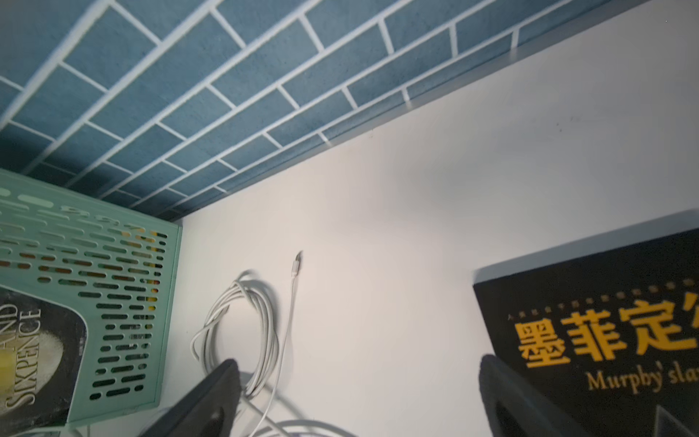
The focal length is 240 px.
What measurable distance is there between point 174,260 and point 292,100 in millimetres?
328

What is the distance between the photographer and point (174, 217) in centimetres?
50.1

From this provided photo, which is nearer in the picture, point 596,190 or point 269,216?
point 596,190

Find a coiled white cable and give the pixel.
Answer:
[241, 333]

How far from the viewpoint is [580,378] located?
16.4 cm

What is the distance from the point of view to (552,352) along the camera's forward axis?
17.4 centimetres

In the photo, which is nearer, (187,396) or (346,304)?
(187,396)

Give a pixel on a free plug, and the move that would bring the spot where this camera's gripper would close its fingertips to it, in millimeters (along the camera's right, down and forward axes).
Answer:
(296, 262), offset (-69, -7, 210)

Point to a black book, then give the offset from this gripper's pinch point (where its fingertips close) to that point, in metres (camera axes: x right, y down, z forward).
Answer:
(605, 340), offset (0.170, 0.022, 0.069)

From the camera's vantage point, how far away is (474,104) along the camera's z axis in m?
0.271

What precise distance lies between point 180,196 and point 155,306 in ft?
0.584

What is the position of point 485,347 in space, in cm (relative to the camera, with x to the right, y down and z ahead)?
(10.9, 9.3, 19.9)

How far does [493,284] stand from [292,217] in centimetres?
24.8

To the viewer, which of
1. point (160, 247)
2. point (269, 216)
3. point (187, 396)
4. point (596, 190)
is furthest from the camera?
point (160, 247)

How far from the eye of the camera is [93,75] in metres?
0.248

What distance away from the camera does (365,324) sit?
0.248m

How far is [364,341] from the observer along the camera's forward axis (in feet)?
0.798

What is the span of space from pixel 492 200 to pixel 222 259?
36.8 centimetres

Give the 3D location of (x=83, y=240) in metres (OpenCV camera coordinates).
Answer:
(-0.354, 0.019, 0.323)

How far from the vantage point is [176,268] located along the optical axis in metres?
0.418
